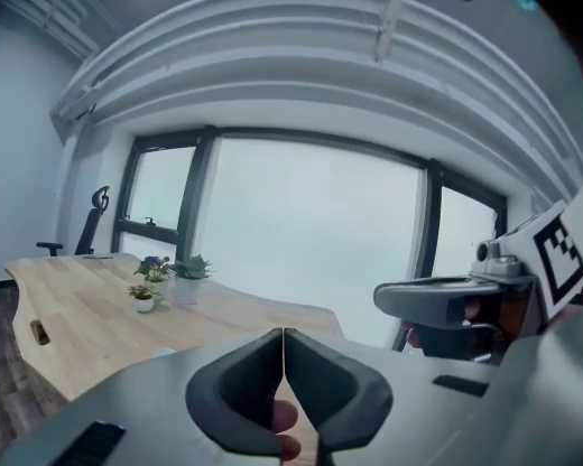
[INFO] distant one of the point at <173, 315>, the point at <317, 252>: the point at <317, 252>
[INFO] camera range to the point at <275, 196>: 44.9 inches
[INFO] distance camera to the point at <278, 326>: 19.6 inches
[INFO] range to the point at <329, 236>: 42.9 inches
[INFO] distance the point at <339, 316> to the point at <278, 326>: 28.0 inches
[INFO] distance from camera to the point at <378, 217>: 42.3 inches
